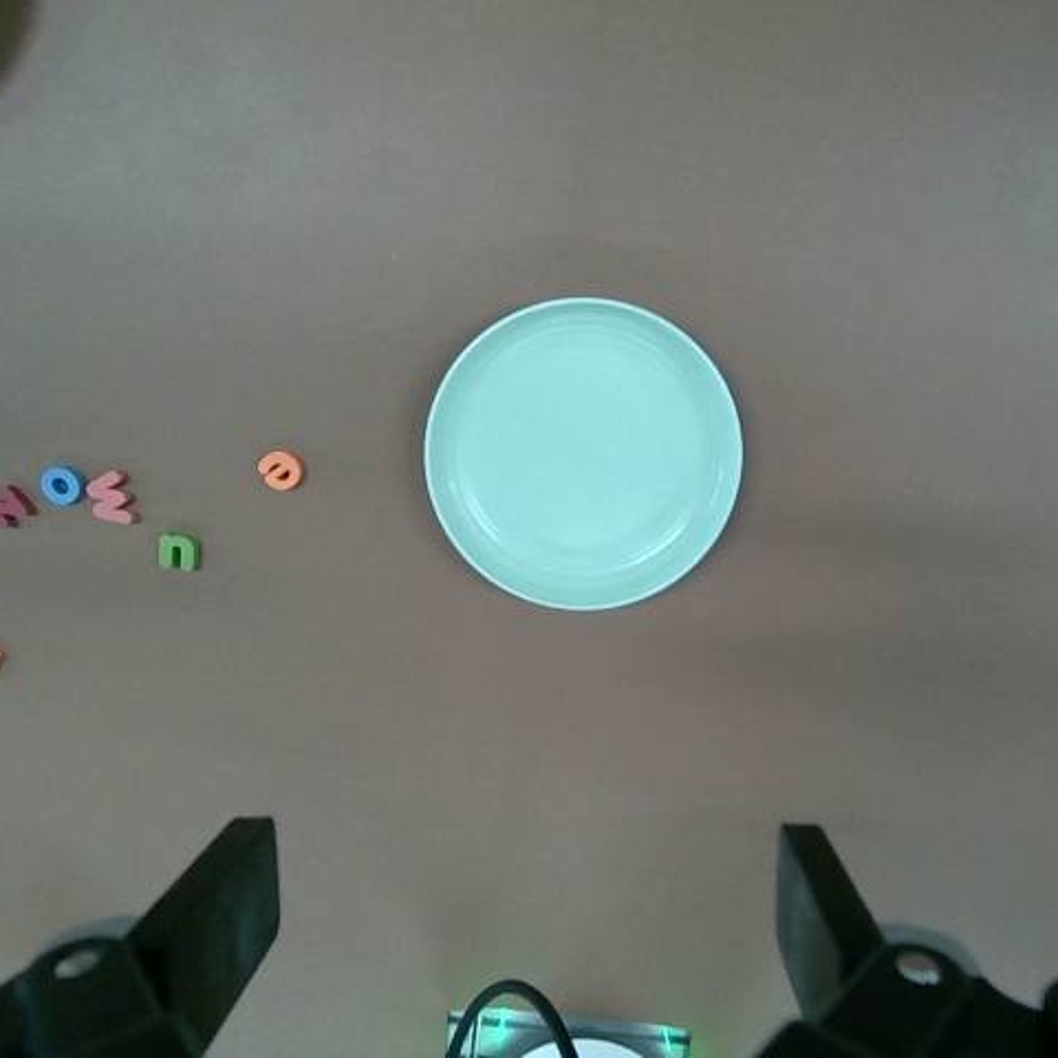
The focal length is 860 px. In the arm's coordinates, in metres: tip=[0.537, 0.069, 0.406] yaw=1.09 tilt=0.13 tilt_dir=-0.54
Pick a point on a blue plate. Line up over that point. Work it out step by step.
Blue plate: at (583, 439)
Going straight down, the gripper lands at: (573, 472)
Gap right in the image ≈ 0.007 m
Gap up in the image ≈ 0.022 m
Image right, in the arm's axes = (cos(yaw), sin(yaw)) = (cos(1.09), sin(1.09)) = (0.462, 0.887)
Image up, in the arm's axes = (-sin(yaw), cos(yaw)) = (-0.887, 0.462)
Move = gap right × image right + gap up × image up = 0.007 × (0.462, 0.887) + 0.022 × (-0.887, 0.462) = (-0.016, 0.016) m
Goal = tip + move = (0.537, 0.069) + (-0.016, 0.016) = (0.521, 0.085) m
Distance to move = √((-0.016)² + 0.016²) = 0.023 m
Lined up already (within 0.02 m)? 0.023 ≥ 0.02, so no
